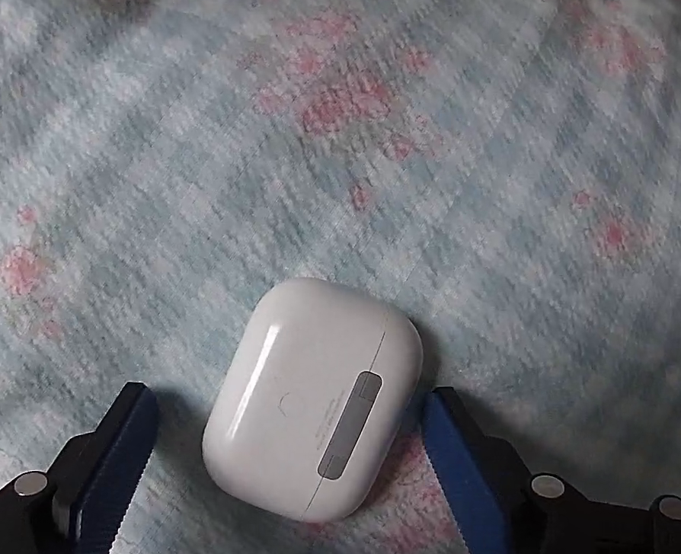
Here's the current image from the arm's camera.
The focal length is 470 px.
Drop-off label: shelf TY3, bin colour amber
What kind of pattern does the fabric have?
It has a soft blue and white check with clusters of pinkish-red flowers.
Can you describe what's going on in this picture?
A glossy white earbud case with rounded corners lies on a pale blue and white checked fabric dotted with pinkish-red flowers. Two black gripper fingers with blue inner pads reach in from the bottom corners, one on each side of the case.
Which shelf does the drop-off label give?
The label gives shelf TY3.
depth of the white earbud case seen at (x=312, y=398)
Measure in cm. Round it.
10
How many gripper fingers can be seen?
Two gripper fingers can be seen.
